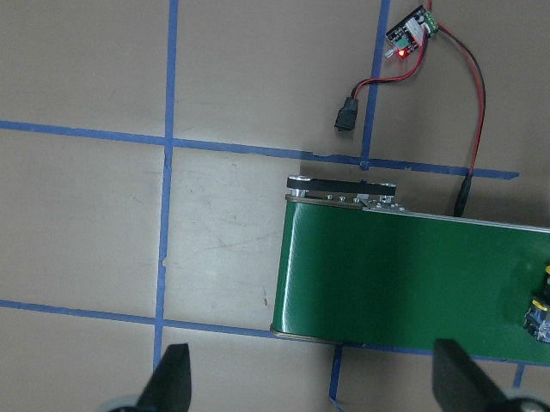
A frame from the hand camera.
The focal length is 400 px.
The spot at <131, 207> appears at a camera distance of 50.3 cm.
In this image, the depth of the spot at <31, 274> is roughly 52.4 cm.
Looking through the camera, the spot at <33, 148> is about 49.4 cm away.
